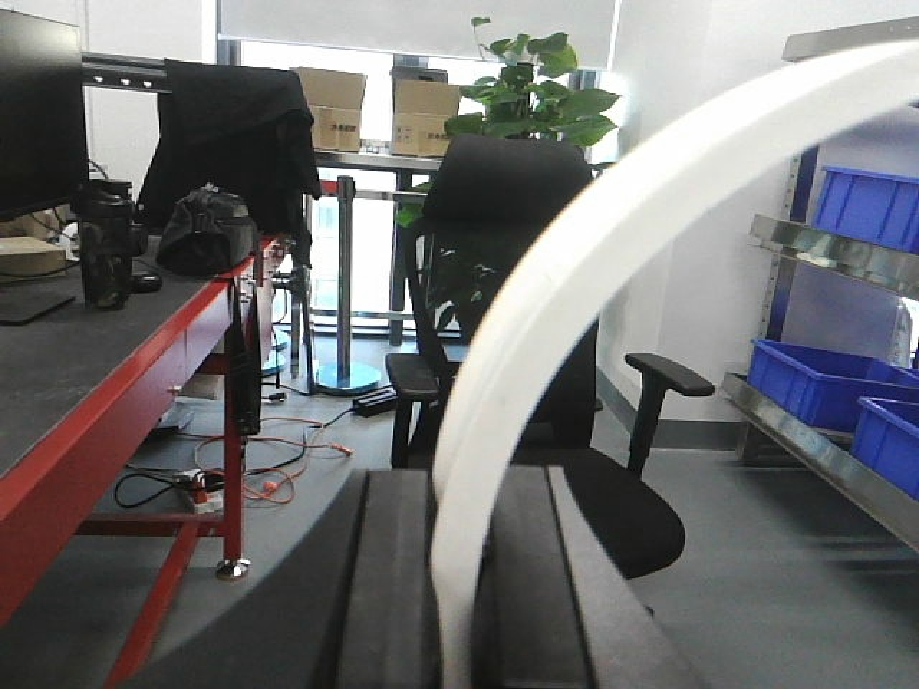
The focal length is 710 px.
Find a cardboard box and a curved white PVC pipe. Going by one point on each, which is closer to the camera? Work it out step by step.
Cardboard box: pixel (333, 94), depth ≈ 260.7 cm
Curved white PVC pipe: pixel (691, 165), depth ≈ 7.8 cm
Compare the depths: 7.8 < 260.7
Closer: curved white PVC pipe
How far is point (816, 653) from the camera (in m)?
1.623
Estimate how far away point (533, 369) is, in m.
0.082
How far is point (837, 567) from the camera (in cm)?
195.3
